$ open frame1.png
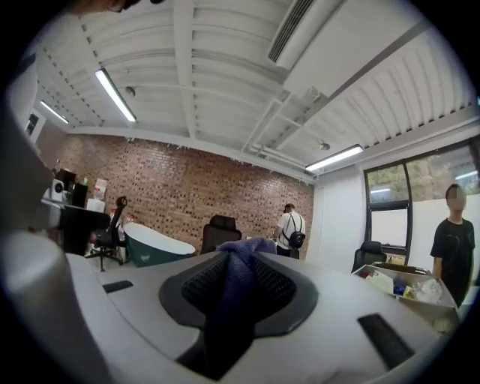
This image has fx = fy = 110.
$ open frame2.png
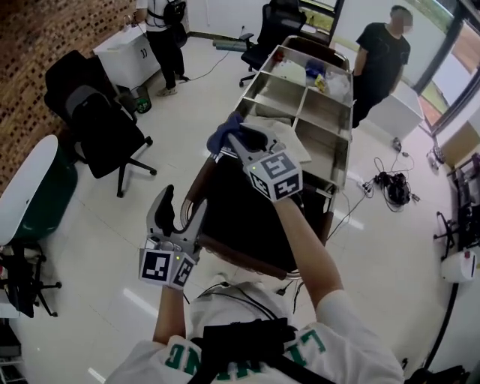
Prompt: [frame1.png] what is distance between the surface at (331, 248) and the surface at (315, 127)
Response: 2.81 m.

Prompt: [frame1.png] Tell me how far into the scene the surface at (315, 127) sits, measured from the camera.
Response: 1.61 m.

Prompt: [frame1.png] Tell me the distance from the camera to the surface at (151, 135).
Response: 1.97 m.

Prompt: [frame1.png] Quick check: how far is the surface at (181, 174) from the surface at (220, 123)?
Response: 1.28 m.

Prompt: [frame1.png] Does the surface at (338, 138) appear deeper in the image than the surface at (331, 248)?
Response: No.

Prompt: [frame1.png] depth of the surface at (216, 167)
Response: 2.38 m.

